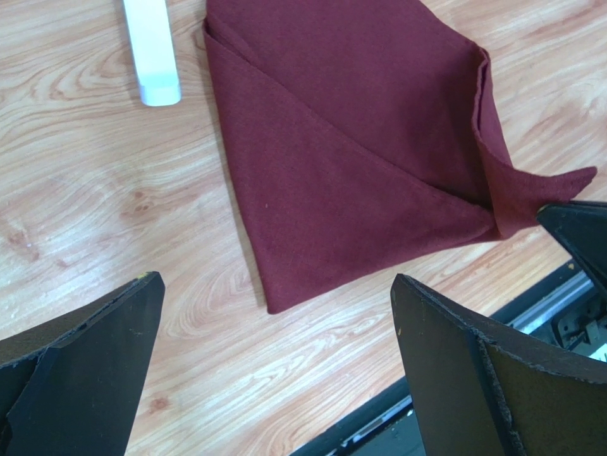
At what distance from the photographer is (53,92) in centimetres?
29.1

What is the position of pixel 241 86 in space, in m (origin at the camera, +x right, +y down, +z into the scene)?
(-0.052, -0.117, 0.339)

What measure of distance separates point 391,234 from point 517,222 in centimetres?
14.8

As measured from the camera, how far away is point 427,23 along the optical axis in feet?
1.31

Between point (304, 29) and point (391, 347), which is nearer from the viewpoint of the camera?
point (304, 29)

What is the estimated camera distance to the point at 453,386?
98 millimetres

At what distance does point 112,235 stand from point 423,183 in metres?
0.29

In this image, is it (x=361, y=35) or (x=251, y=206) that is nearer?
(x=251, y=206)

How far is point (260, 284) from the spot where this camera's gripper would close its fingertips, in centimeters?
22.0

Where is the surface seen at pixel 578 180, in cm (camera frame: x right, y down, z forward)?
(14.7, -2.5, 22.7)

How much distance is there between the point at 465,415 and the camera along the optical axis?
0.301ft

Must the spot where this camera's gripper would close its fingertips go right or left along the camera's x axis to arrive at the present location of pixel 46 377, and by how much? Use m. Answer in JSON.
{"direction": "left", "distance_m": 0.037}

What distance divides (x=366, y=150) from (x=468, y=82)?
135 mm

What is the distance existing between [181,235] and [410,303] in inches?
9.66

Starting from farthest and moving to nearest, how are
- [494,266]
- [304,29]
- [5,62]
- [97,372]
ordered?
[494,266] → [304,29] → [5,62] → [97,372]

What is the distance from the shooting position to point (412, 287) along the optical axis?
0.13 m

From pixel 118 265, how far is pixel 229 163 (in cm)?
12.2

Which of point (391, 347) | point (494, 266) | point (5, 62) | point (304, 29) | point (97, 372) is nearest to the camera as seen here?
point (97, 372)

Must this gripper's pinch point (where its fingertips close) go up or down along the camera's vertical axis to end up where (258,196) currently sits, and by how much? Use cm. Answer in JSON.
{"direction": "up", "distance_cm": 4.7}

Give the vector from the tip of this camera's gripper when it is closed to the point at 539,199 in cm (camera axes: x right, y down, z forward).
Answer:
(14.4, -3.6, 9.2)

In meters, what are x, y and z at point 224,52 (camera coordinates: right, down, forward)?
(-0.065, -0.143, 0.332)

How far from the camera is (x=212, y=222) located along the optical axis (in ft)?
1.13

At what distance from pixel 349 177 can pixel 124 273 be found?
0.21 meters

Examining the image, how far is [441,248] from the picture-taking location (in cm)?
42.6

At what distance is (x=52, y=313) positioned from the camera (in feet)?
1.00

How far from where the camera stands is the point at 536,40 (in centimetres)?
45.5
